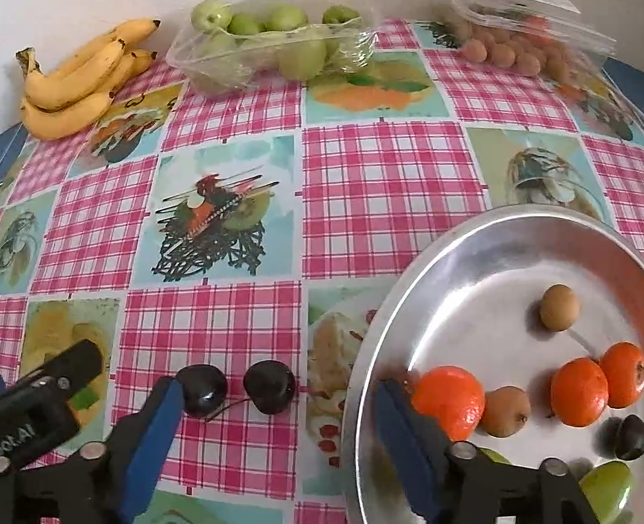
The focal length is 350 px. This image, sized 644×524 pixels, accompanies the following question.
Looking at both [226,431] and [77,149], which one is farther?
[77,149]

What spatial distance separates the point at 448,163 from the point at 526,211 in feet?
0.248

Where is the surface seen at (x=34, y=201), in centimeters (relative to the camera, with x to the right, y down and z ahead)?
(-31.3, -7.7, 27.9)

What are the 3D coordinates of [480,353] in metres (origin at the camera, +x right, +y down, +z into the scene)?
(0.090, 0.048, 0.174)

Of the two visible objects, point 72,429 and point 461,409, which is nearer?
point 72,429

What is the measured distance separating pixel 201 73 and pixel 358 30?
136mm

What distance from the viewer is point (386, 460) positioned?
148 mm

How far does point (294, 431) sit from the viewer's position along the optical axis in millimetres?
168

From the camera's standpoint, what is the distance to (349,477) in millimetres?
127

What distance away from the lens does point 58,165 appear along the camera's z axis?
296 millimetres

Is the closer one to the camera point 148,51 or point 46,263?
point 46,263

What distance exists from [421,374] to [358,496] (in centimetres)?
7.3

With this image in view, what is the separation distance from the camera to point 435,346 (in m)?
0.177

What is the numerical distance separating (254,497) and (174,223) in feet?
0.630

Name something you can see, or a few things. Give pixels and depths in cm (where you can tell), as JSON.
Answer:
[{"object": "steel tray", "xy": [528, 238], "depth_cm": 17.8}, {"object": "dark plum", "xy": [631, 437]}]

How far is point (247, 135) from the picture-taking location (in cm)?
26.0

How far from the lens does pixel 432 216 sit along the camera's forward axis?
21.4 centimetres

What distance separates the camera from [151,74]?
34.8cm
